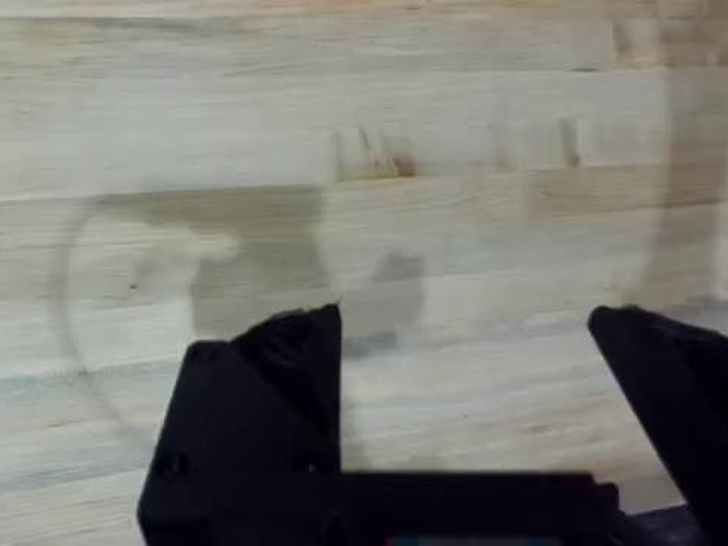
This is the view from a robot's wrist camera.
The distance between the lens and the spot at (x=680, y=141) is 56.5 cm.
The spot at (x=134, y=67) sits 43.5 cm from the camera.
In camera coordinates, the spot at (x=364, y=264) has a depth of 49.2 cm.
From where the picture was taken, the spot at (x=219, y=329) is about 46.5 cm away.
